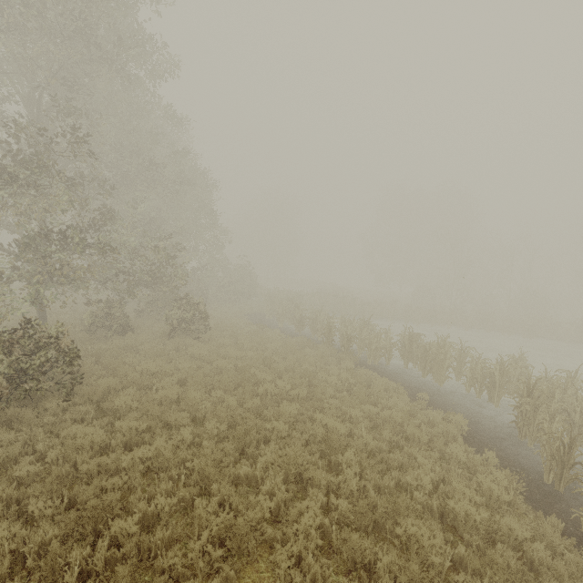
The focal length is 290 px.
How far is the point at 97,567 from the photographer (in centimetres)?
394

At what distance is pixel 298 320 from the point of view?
18.8 metres

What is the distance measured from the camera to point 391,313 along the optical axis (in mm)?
26469

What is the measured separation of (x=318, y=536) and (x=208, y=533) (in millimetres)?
1719

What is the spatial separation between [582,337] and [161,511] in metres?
32.7

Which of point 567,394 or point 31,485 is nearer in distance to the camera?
point 31,485

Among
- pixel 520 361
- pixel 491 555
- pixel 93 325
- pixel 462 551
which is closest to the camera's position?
pixel 491 555

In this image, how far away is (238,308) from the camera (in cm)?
2462

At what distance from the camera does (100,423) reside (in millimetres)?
7363

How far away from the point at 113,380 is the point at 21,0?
11.9 meters

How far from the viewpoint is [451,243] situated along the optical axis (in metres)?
32.8

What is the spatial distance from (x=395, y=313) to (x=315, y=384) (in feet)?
66.3

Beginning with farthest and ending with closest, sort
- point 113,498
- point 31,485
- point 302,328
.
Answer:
point 302,328 > point 31,485 > point 113,498

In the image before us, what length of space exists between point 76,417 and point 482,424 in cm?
1198

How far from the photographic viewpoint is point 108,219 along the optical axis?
12422 millimetres

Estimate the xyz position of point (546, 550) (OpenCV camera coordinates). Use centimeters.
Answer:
(423, 430, 484)

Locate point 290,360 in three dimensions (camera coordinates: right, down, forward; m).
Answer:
(-0.06, 2.83, 12.01)

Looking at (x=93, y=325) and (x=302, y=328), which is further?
(x=302, y=328)

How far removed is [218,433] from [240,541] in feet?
9.49

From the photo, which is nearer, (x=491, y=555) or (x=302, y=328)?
(x=491, y=555)

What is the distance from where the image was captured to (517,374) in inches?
458
